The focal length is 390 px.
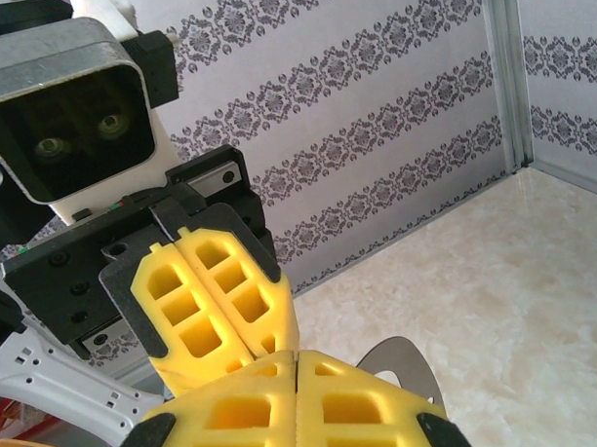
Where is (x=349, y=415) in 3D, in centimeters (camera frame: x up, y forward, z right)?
(-3.7, 7.2, 1.0)

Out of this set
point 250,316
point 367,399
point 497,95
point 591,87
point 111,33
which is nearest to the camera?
point 367,399

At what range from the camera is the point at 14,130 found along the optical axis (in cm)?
9.6

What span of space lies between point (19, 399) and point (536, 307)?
643 mm

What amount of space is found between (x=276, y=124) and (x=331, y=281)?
31.7 centimetres

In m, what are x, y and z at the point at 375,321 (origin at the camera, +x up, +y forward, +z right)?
(-0.163, 0.634, 0.127)

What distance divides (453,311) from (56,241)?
572 mm

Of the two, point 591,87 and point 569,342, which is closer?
point 569,342

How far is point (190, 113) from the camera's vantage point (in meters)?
0.621

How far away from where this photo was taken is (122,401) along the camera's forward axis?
0.436 m

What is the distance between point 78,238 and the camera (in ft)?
0.441

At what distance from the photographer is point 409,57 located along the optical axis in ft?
2.227

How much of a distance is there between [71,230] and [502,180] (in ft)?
2.654

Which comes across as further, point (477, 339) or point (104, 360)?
point (104, 360)

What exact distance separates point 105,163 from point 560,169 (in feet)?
2.753

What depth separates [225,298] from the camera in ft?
0.414

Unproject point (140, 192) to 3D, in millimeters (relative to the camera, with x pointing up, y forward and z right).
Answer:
(13, 162, -67)

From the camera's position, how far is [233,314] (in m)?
0.123

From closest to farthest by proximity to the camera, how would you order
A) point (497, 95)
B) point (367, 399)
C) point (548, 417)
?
point (367, 399)
point (548, 417)
point (497, 95)

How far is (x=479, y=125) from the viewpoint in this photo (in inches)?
30.75

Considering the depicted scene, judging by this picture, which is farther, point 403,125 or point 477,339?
point 403,125

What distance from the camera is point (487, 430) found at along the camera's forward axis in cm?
44.3

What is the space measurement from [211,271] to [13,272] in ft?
0.213
